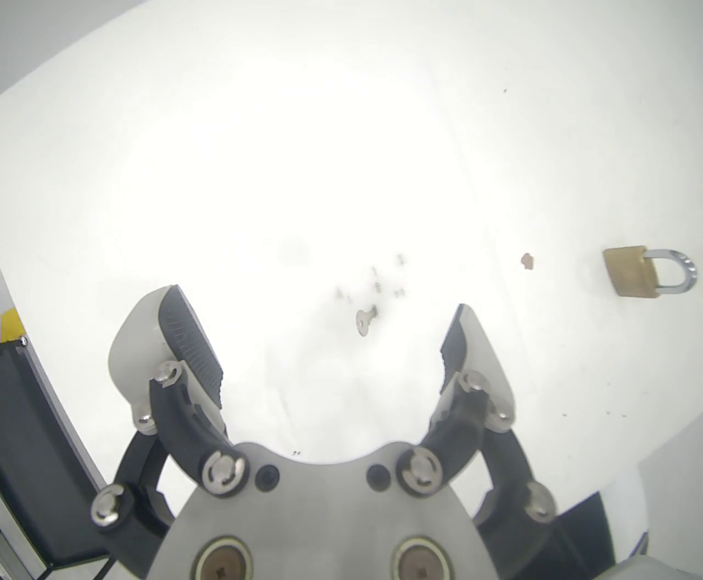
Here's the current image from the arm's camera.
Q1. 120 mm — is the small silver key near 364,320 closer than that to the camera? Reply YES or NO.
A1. NO

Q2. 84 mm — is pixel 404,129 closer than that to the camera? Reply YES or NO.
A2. NO

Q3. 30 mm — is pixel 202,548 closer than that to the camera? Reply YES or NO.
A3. NO

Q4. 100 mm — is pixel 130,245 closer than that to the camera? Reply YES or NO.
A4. NO

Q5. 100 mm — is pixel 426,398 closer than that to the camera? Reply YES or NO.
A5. NO

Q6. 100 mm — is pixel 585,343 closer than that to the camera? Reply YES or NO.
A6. NO

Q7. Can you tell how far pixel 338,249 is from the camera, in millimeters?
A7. The depth is 209 mm.

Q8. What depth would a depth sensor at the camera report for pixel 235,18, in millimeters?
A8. I'd estimate 201 mm.

